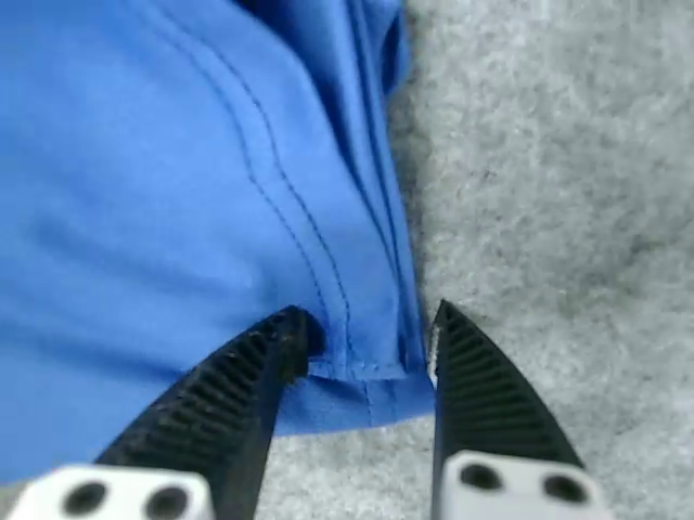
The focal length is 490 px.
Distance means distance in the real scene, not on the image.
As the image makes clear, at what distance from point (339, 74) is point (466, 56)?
0.024 metres

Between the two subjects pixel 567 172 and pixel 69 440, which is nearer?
pixel 567 172

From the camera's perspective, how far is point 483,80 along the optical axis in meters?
0.094

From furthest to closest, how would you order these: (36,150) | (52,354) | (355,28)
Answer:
1. (52,354)
2. (36,150)
3. (355,28)

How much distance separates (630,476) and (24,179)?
0.174 metres

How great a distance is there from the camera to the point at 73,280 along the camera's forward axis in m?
0.124

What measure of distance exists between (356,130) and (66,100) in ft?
0.202

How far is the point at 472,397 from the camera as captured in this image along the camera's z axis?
93 mm

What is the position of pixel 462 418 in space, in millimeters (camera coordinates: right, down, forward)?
(22, 30, 89)

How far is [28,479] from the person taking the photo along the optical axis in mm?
138

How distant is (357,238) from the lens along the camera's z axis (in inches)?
4.16

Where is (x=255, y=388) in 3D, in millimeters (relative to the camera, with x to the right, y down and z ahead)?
(-17, 27, 100)

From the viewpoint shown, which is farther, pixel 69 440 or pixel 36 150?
pixel 69 440

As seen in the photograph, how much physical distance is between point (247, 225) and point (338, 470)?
0.262 ft

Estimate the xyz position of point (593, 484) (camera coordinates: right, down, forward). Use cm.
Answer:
(3.7, 3.4, 7.2)

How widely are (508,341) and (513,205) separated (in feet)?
0.118

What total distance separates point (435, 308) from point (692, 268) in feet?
0.185

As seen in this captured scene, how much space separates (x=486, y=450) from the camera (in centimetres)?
8.2

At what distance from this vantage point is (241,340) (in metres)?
0.111

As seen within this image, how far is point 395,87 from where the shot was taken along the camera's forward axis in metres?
0.094

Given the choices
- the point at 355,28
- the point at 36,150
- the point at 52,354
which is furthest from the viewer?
the point at 52,354

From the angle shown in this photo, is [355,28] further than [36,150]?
No

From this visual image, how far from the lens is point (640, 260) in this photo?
0.356 ft
